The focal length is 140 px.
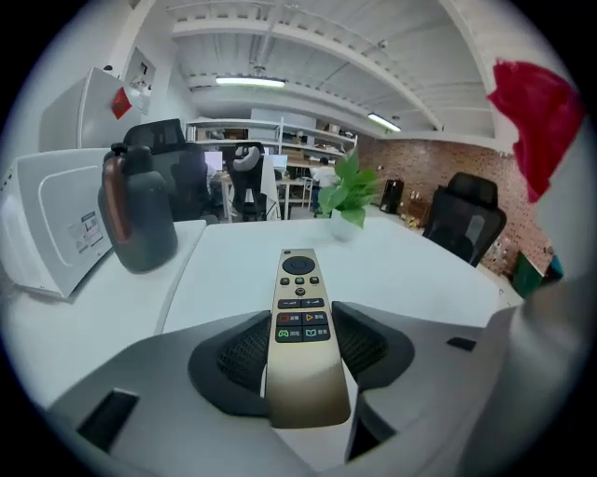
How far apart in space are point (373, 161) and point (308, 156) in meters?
3.055

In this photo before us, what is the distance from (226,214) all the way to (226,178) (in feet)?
2.186

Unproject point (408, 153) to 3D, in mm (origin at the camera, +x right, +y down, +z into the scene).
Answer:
(3345, -2572, 3351)

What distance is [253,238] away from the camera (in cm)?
35.8

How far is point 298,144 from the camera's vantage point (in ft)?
8.816

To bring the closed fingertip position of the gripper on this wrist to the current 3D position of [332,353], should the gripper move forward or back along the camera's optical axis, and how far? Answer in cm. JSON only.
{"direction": "back", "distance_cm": 4.3}

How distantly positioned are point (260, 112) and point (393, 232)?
488.9cm

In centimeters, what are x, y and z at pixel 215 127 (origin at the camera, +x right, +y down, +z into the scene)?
(-174.3, -225.1, 220.7)

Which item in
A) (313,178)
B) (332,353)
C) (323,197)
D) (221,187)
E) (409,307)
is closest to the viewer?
(332,353)

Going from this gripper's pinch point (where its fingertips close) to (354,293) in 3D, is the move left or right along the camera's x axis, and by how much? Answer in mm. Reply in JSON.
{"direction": "right", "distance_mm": 86}

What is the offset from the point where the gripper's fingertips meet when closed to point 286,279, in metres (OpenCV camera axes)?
(-0.019, -0.017, 0.003)

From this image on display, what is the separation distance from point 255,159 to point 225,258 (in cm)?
126.3

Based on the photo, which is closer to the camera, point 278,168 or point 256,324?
point 256,324

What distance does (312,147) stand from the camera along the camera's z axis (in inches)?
109.80

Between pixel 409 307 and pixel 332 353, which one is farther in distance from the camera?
pixel 409 307

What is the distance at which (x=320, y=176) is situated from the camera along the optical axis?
2.465 m

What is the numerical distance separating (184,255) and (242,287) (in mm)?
156

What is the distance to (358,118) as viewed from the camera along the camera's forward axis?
3.243 m

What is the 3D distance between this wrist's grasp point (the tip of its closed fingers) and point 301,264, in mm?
32

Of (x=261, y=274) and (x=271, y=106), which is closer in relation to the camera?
(x=261, y=274)

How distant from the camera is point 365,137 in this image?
4562mm

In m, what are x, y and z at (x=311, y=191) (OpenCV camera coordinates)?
(0.229, -0.950, 2.917)

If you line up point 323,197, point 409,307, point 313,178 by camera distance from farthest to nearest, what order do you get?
point 313,178
point 323,197
point 409,307

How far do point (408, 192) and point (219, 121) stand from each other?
5.118 metres

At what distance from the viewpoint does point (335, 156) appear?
3238 millimetres

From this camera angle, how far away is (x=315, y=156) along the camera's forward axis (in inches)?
119.43

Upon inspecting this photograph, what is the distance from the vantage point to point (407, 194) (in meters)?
3.600
